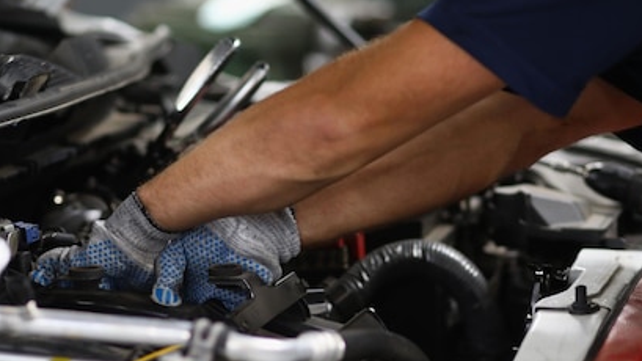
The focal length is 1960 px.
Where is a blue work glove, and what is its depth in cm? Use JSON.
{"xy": [225, 248], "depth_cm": 202.7}
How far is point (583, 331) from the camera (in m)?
1.932
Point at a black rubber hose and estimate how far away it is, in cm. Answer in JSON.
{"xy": [427, 267], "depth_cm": 217.5}
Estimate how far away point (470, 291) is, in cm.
219.0
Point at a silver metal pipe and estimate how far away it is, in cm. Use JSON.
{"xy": [127, 325], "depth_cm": 166.8}
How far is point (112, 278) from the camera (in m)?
2.033
